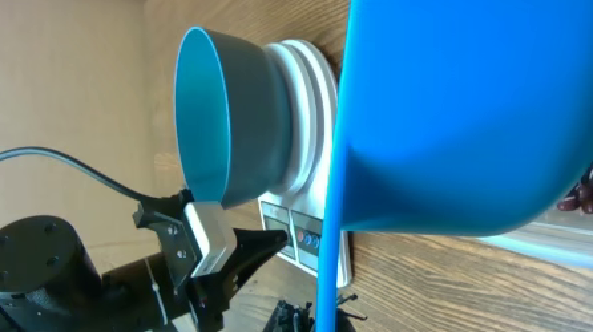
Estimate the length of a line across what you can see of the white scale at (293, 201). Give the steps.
True size ≈ 22.2 cm
Opposite edges: (293, 264), (301, 39)
Size in the image = √((301 − 293)² + (264 − 39)²) = 225 px
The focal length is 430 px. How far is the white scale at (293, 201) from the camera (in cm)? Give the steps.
Depth = focal length × true size ÷ size in the image = 430 × 22.2 ÷ 225 = 42.4 cm
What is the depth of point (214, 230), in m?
0.293
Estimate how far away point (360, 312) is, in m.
0.374
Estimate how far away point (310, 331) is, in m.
0.078
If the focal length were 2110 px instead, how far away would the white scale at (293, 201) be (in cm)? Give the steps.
Depth = focal length × true size ÷ size in the image = 2110 × 22.2 ÷ 225 = 208.2 cm
